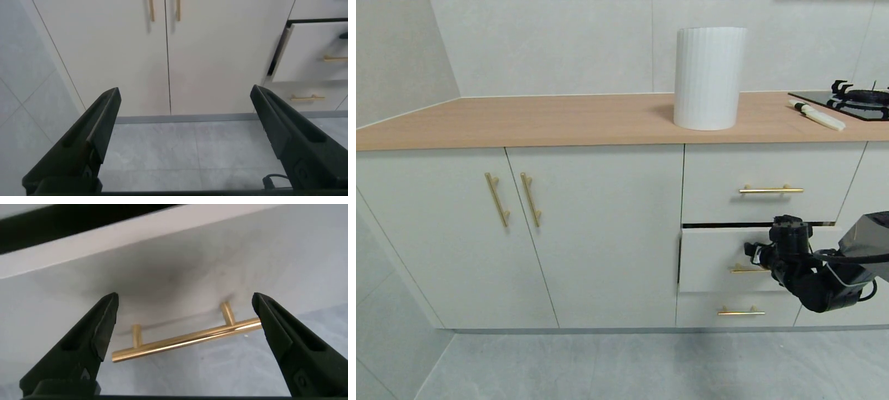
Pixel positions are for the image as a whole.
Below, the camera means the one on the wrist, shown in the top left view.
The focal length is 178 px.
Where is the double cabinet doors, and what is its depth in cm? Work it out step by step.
Location: (163, 44)
Opposite edges: (61, 58), (271, 58)
Apparent size = 271 - 61 = 210 px
Actual size ≈ 81.7 cm
Depth = focal length * actual size / apparent size = 178 * 81.7 / 210 = 69.3 cm
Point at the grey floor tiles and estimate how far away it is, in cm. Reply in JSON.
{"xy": [179, 147], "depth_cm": 90.6}
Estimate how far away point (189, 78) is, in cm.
76.2
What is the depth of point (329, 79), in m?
0.774
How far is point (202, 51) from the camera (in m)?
0.680
